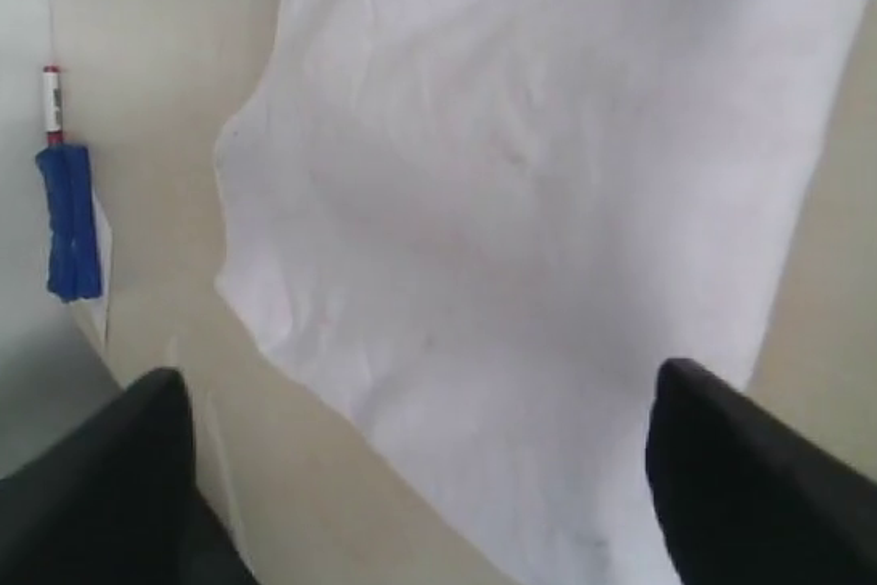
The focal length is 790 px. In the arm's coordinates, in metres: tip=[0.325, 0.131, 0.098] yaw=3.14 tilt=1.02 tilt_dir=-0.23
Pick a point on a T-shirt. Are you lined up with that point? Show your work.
T-shirt: at (550, 147)
Spot straight below the gripper: (817, 330)
Gap right in the image ~ -0.088 m
Gap up in the image ~ 0.034 m
Image right, in the arm's axes = (cos(yaw), sin(yaw)) = (cos(3.14), sin(3.14)) = (-1.000, 0.002)
Image up, in the arm's axes = (-sin(yaw), cos(yaw)) = (-0.002, -1.000)
Move = gap right * image right + gap up * image up = -0.088 * (-1.000, 0.002) + 0.034 * (-0.002, -1.000) = (0.088, -0.034) m
New position = tip + move = (0.325, 0.131) + (0.088, -0.034) = (0.413, 0.097) m
Length of the move = sqrt(0.088**2 + (-0.034)**2) = 0.094 m
Lined up (within 0.02 m)? 0.094 >= 0.02, so no
